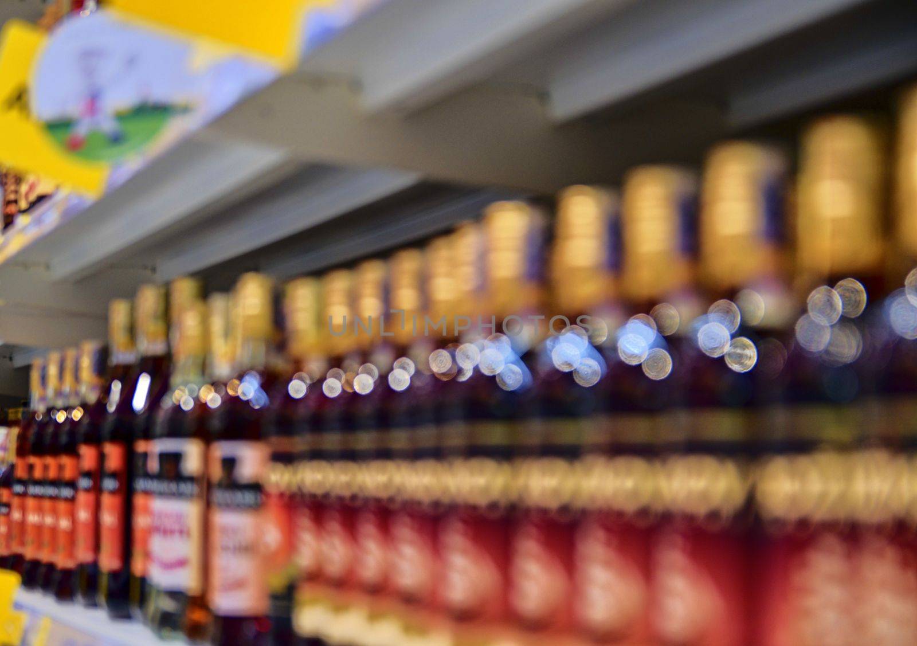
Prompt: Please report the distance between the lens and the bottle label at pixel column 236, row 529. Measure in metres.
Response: 1.22

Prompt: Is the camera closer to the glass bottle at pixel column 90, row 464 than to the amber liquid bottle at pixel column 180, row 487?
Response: No.

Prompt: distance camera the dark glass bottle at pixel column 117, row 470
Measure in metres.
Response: 1.48

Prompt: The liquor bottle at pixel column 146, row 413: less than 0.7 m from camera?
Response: No.

